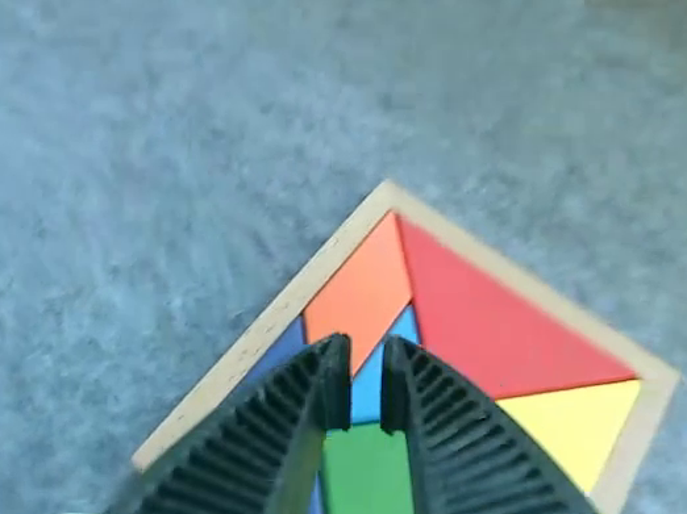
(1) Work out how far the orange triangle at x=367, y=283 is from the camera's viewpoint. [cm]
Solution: ~19.6 cm.
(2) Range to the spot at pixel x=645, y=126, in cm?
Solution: ~24.5 cm.
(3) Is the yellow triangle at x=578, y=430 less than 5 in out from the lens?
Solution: No.
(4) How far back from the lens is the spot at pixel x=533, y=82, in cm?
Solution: ~25.1 cm.
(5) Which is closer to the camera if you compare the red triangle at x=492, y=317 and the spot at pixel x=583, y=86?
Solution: The red triangle at x=492, y=317.
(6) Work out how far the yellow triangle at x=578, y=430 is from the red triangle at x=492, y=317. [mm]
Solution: ~43 mm.
